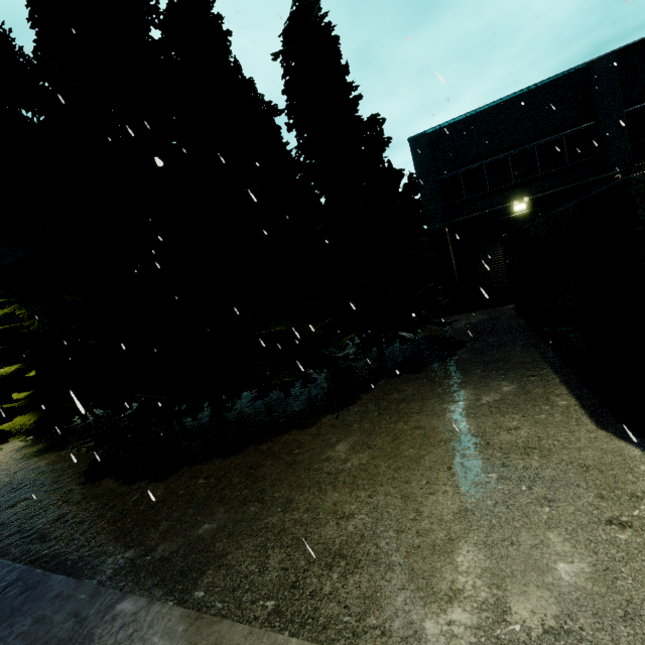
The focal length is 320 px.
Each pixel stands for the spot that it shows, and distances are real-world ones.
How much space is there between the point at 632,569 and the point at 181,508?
6130 mm

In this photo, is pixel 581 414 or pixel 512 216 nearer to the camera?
pixel 581 414

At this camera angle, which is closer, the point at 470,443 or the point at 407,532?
the point at 407,532

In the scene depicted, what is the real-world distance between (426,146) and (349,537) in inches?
745

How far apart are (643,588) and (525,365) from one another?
20.5ft

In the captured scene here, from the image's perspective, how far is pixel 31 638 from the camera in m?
3.63

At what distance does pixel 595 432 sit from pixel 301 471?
482 cm

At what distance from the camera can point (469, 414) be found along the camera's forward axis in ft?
21.4

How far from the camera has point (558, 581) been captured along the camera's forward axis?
2.99m

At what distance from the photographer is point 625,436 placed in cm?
471

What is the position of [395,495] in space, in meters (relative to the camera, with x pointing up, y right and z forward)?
(-2.52, 1.06, 4.70)

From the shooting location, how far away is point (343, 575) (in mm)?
3604

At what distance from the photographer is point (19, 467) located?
34.8 feet

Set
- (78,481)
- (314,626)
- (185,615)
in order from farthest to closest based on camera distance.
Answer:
(78,481) → (185,615) → (314,626)

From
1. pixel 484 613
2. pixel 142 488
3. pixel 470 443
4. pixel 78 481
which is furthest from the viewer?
pixel 78 481

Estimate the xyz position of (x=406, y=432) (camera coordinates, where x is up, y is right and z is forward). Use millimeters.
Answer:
(-2201, 1679, 6434)

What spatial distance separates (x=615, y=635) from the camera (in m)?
2.49

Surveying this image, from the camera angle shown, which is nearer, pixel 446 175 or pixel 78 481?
pixel 78 481

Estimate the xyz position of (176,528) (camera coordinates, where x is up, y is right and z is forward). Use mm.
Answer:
(-3335, -2357, 5219)

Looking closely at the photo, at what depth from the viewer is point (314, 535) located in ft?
14.1

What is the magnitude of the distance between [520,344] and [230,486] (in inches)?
367

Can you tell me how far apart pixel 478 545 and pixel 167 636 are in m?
3.36

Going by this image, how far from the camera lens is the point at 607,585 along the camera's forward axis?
2.85 metres
